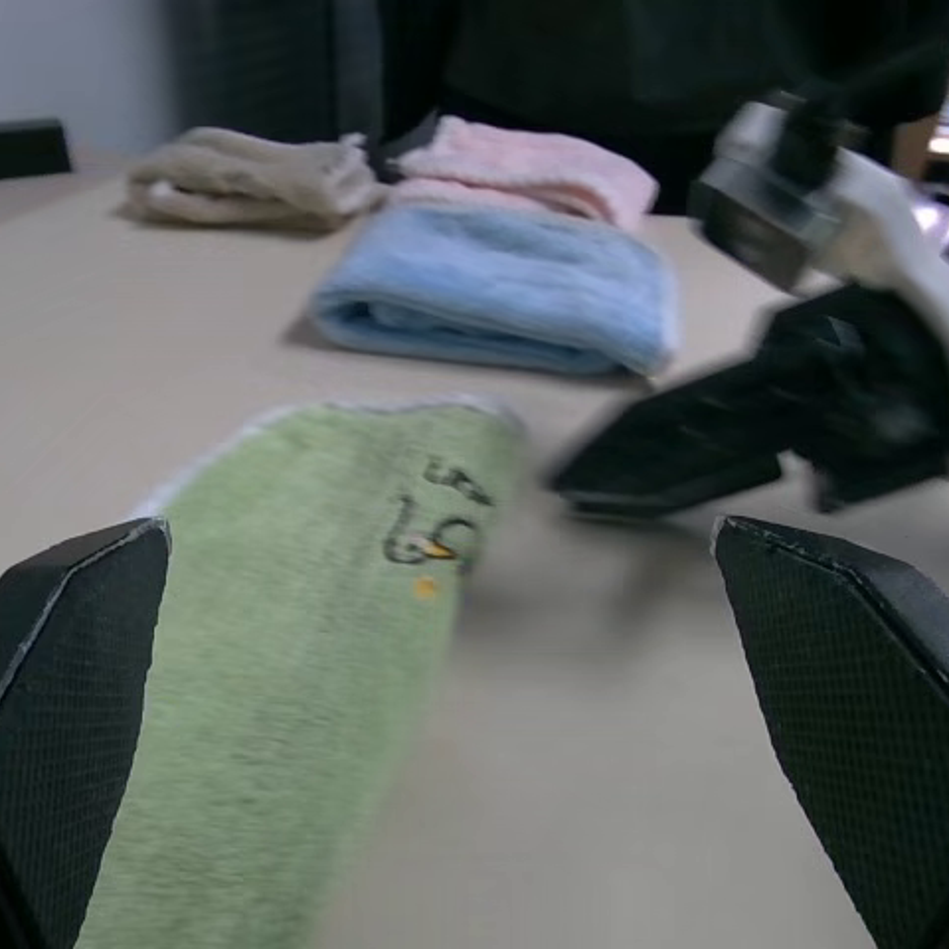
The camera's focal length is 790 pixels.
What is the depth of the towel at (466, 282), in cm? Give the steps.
Actual size ≈ 16.4 cm
Endpoints: (334, 268), (674, 306)
Size in pixels = √((674 − 334)² + (306 − 268)²) = 342 px
Depth = focal length × actual size ÷ size in pixels = 790 × 16.4 ÷ 342 = 37.9 cm
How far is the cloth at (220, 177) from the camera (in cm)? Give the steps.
Actual size ≈ 17.8 cm
Endpoints: (130, 173), (377, 184)
Size in pixels = √((377 − 130)² + (184 − 173)²) = 247 px
Depth = focal length × actual size ÷ size in pixels = 790 × 17.8 ÷ 247 = 56.9 cm
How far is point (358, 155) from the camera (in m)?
0.580
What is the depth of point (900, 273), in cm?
21.0
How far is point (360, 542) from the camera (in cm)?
25.6
